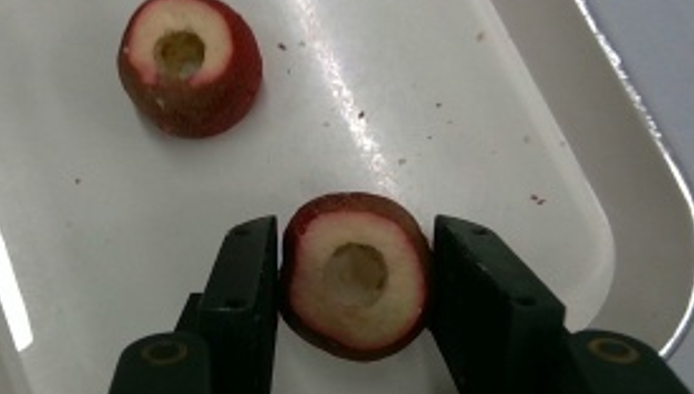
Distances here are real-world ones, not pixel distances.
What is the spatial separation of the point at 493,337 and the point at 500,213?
0.053 metres

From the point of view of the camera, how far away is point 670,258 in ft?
0.348

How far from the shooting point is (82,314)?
11.7 centimetres

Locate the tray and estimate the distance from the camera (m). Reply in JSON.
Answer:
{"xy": [584, 150], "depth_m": 0.119}

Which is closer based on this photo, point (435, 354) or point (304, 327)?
point (304, 327)

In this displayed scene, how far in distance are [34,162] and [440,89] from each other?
0.311 feet

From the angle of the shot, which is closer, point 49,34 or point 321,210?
point 321,210

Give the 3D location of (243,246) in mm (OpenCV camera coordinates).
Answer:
(-16, 8, 83)

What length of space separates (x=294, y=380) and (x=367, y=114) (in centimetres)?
6.0

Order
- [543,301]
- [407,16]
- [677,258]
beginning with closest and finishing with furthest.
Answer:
[543,301]
[677,258]
[407,16]

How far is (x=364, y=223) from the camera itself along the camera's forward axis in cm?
8.5

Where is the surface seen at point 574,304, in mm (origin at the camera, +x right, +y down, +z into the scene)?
(47, 22, 116)

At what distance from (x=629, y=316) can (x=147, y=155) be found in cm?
10.7

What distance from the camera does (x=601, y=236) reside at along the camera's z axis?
0.119 m

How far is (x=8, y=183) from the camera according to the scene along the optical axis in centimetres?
12.3

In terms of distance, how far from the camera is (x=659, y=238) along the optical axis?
4.28 inches

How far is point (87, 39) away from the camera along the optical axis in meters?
0.129

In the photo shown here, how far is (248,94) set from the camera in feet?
0.376
